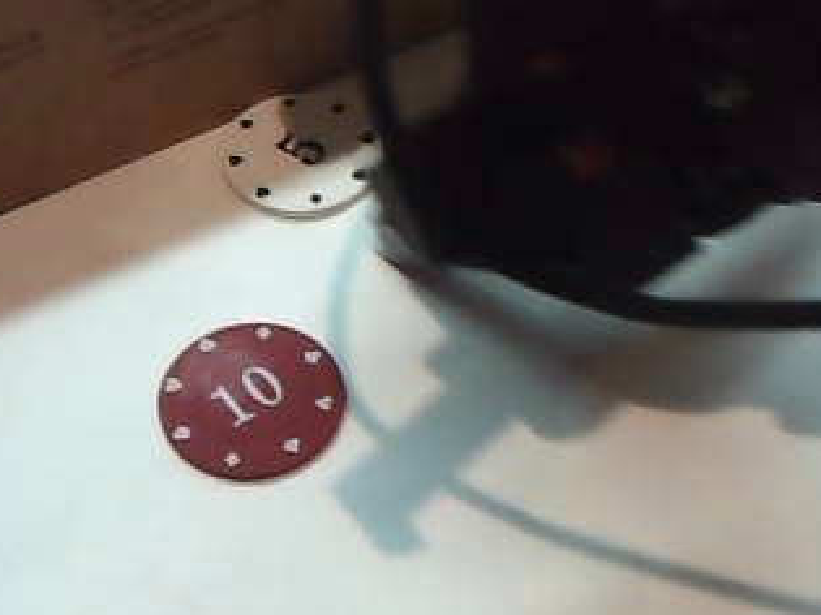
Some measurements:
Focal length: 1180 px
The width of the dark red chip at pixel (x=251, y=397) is 39 millimeters.
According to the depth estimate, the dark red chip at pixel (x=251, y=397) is 245 millimeters from the camera.
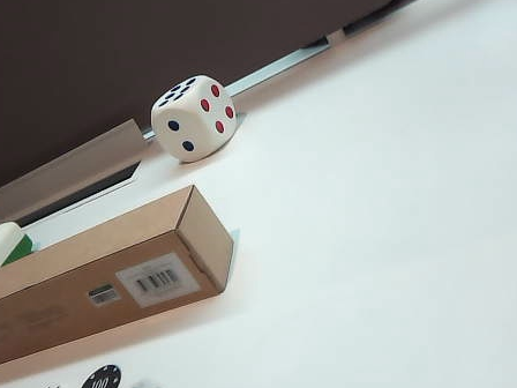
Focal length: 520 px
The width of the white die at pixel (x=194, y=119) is 110 millimeters.
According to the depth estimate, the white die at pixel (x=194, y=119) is 628 millimeters from the camera.
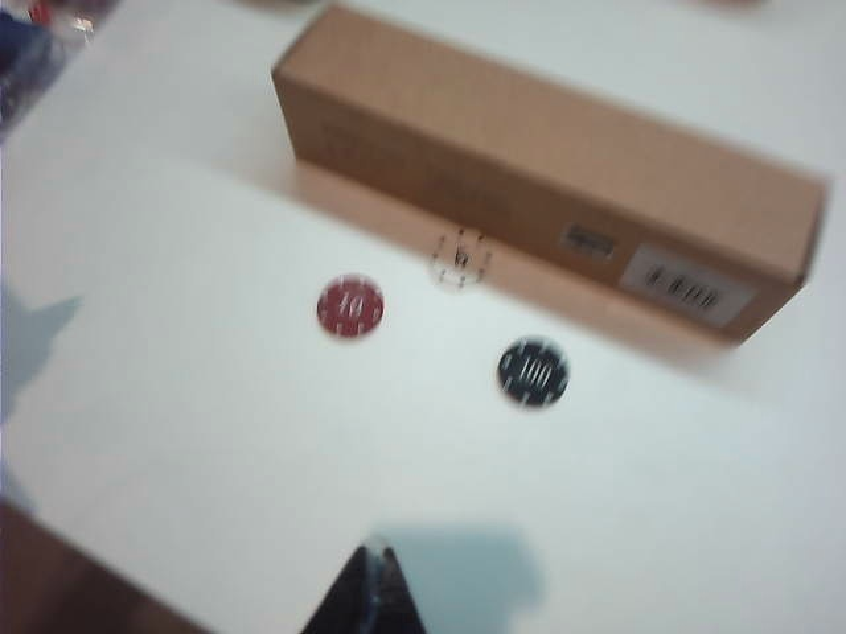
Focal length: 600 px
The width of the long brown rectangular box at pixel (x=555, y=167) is 89 millimeters.
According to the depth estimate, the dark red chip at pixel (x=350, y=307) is 346 millimeters from the camera.
